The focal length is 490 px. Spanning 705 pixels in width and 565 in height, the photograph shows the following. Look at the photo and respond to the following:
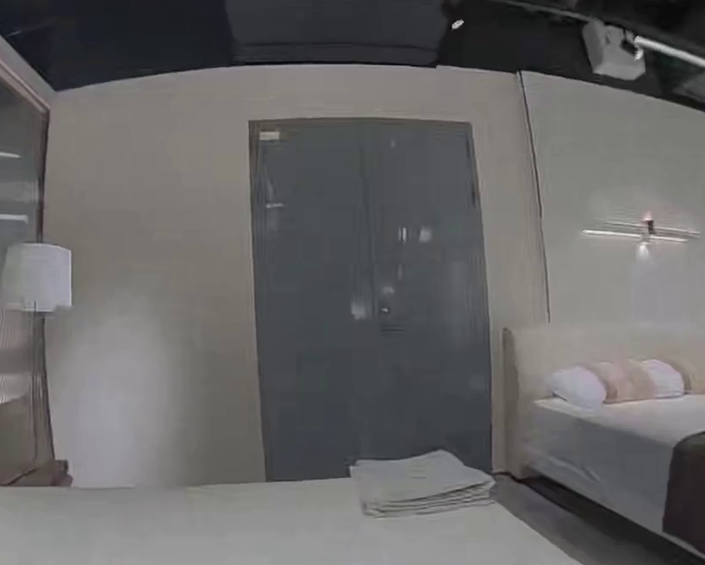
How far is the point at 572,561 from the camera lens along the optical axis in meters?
0.669

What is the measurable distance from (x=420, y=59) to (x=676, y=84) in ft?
7.637

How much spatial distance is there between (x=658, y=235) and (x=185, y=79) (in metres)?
3.525

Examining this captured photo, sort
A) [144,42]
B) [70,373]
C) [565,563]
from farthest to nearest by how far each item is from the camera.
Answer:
[144,42], [70,373], [565,563]

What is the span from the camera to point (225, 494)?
3.751 feet

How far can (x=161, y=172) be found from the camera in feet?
9.589

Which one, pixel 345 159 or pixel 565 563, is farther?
pixel 345 159

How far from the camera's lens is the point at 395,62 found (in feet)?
10.496

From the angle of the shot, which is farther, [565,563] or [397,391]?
[397,391]

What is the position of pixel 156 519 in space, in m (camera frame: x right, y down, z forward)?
(-0.442, 0.518, 0.944)

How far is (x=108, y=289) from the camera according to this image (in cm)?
276.8

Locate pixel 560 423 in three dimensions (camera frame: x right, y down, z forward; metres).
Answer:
(1.108, 0.703, 2.358)

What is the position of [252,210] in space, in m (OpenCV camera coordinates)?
(-0.605, -0.454, 2.958)

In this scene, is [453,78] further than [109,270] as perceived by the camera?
Yes

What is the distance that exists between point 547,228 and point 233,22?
235.9cm

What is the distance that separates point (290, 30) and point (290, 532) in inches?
111.86

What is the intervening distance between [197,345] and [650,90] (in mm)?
4075

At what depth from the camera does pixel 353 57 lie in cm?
313.4

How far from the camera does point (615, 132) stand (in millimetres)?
3374

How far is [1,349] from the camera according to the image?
215.4 cm

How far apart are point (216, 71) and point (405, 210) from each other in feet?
5.132

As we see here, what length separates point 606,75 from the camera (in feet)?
11.460

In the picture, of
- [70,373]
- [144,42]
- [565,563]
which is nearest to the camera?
[565,563]
